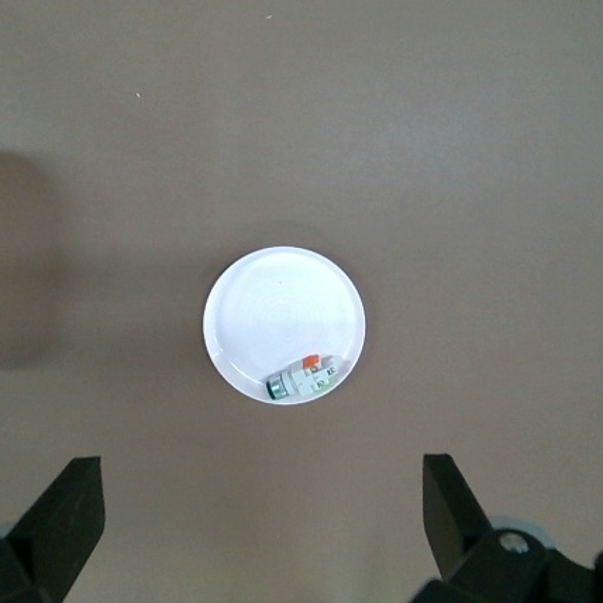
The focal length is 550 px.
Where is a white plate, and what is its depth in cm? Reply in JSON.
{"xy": [266, 314], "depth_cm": 63.0}
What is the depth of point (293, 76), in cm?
59.8
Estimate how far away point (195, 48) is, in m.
0.596
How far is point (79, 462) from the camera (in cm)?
14.6
